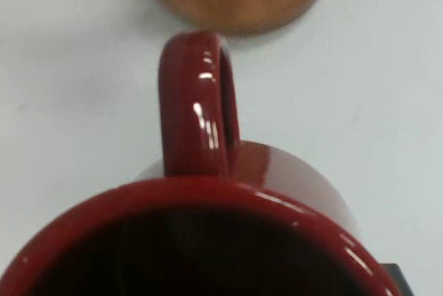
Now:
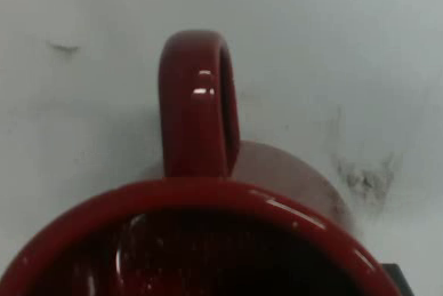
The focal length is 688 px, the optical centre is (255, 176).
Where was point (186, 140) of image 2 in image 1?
moved
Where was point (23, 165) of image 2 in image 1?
out of view
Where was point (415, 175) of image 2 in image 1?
out of view
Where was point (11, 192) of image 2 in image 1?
out of view
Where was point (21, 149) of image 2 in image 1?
out of view
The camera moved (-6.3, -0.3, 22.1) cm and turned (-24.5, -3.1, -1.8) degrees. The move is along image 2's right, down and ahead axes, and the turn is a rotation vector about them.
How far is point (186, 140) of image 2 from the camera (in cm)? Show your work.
Match in image 1: it moved, so can't triangulate
Depth by eye ≈ 12.9 cm
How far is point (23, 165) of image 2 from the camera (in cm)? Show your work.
Match in image 1: out of view, so can't triangulate
Depth by eye ≈ 23.2 cm
